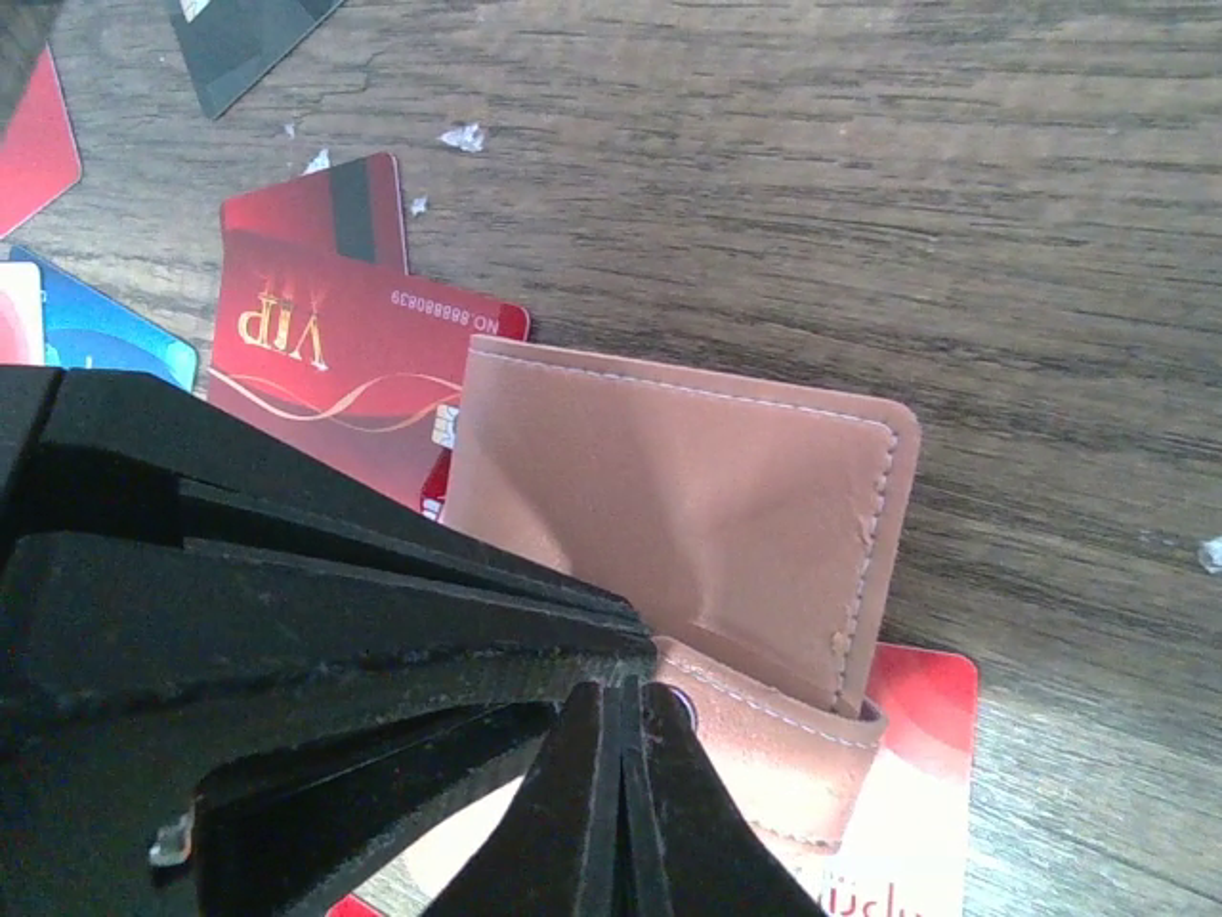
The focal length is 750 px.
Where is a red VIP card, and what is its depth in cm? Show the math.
Position in the image: (41, 163)
Edge pixels: (41, 56), (41, 209)
Apparent size = 209 − 56 = 153 px
Actual size ≈ 4.0 cm
Distance from the camera = focal length × actual size ÷ apparent size = 750 × 4.0 ÷ 153 = 19.6 cm
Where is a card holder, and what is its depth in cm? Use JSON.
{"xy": [736, 505], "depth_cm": 11.0}
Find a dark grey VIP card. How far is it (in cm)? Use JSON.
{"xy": [231, 39], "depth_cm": 16.9}
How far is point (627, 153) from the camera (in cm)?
13.0
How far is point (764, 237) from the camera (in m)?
0.121
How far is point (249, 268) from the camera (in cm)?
17.3
